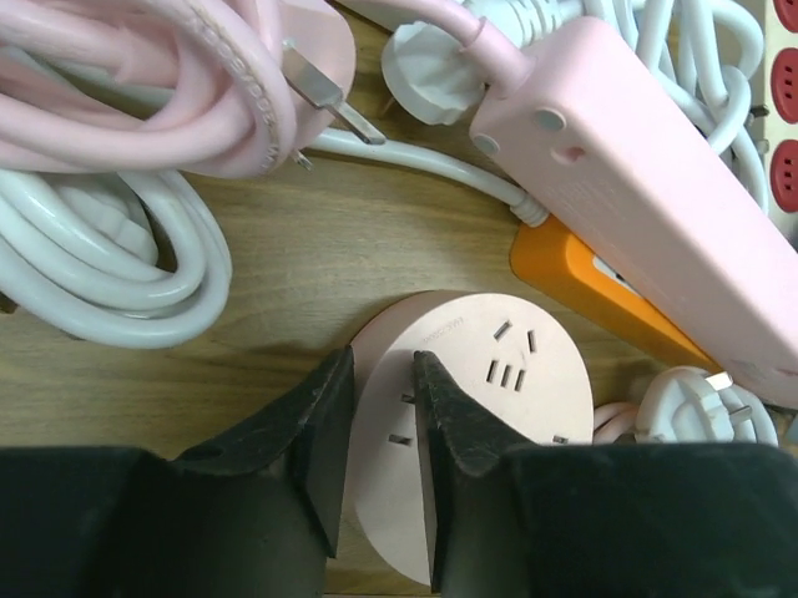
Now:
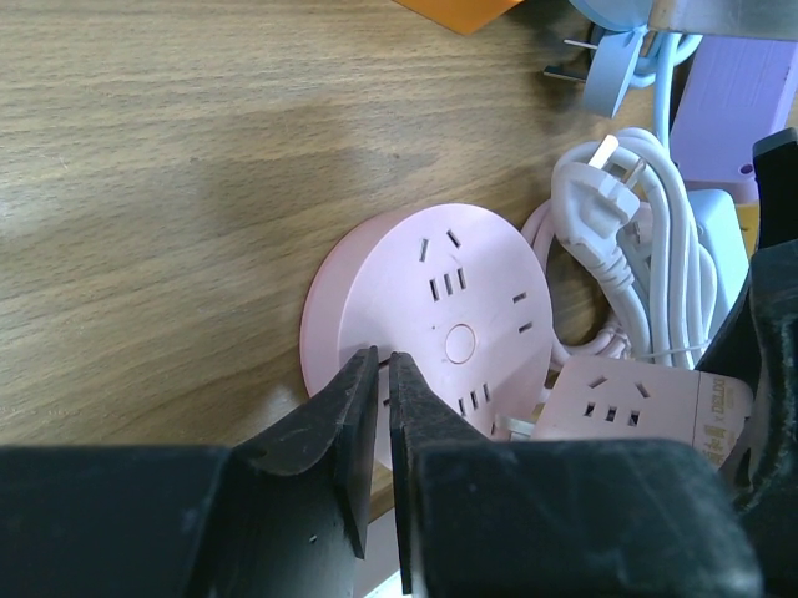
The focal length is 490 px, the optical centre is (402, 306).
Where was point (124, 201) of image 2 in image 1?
hidden
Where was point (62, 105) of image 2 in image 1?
hidden
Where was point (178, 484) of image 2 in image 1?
on the gripper
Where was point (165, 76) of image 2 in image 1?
hidden
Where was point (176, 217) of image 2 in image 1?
hidden
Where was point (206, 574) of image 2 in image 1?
on the gripper
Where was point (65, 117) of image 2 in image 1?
hidden
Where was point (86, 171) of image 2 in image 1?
hidden
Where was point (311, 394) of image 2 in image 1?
on the gripper
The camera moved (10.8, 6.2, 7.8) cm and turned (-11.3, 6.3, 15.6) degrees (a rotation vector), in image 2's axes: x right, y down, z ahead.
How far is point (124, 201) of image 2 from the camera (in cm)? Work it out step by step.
Match in image 1: hidden, so can't triangulate
Depth ≈ 13.8 cm
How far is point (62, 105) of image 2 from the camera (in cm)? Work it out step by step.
Match in image 1: hidden, so can't triangulate
Depth ≈ 12.8 cm
